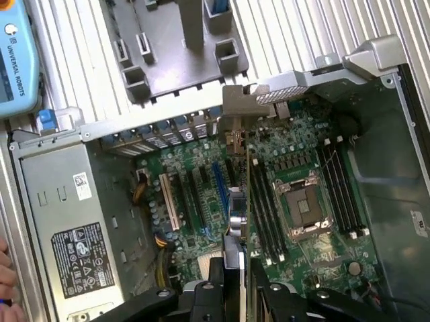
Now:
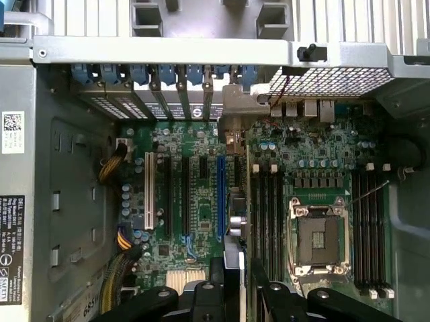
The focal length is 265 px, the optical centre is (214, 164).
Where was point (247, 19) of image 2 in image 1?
[208, 54]
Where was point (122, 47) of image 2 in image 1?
[132, 119]
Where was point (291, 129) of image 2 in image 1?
[261, 129]
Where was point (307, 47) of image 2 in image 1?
[244, 86]
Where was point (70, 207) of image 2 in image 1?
[122, 224]
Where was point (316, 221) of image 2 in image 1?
[298, 192]
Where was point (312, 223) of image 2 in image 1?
[296, 195]
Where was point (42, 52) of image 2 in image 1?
[87, 134]
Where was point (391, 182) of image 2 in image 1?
[348, 149]
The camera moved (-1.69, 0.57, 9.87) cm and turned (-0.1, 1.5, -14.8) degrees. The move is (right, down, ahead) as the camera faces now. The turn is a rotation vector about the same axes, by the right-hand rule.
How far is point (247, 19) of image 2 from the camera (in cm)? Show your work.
Same point in image 1: (208, 54)
Lens distortion: small
Without the rotation = (208, 54) rotated by (0.1, -1.5, 14.8) degrees = (230, 55)
Disparity in y = 55 - 19 = 36 px
Pixels from centre = 55 - 164 = -109 px
Depth = (focal length × move down - pixels from centre × move ahead) / disparity = (265 × 0.57 - (-109) × 9.87) / 36 = (151.05 - (-1075.83)) / 36 = 1226.88 / 36 = 34.1 cm
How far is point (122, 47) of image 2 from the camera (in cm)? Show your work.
Same point in image 1: (132, 119)
Lens distortion: small
Without the rotation = (132, 119) rotated by (0.1, -1.5, 14.8) degrees = (139, 98)
Disparity in y = 98 - 47 = 51 px
Pixels from centre = 98 - 164 = -66 px
Depth = (focal length × move down - pixels from centre × move ahead) / disparity = (265 × 0.57 - (-66) × 9.87) / 51 = (151.05 - (-651.42)) / 51 = 802.47 / 51 = 15.7 cm
